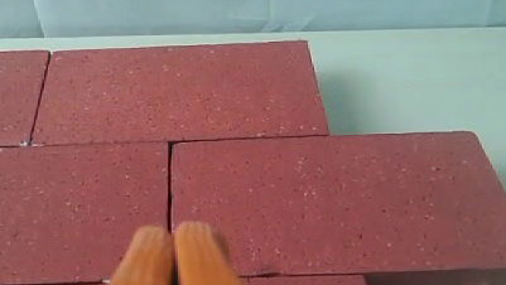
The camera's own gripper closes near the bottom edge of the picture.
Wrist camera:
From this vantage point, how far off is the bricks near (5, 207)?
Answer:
0.45 m
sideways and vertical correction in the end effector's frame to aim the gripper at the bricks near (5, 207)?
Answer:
0.12 m left, 0.15 m down
